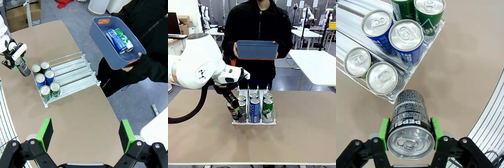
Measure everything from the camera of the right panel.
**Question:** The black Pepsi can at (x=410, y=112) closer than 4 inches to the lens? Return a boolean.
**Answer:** False

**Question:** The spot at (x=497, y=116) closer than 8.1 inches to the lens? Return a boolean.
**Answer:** False

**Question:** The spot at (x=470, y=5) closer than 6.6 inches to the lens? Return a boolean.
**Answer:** False

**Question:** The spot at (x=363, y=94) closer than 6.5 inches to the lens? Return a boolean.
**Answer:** False

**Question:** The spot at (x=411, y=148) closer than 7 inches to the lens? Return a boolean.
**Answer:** True

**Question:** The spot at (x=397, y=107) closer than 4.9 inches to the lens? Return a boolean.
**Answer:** False

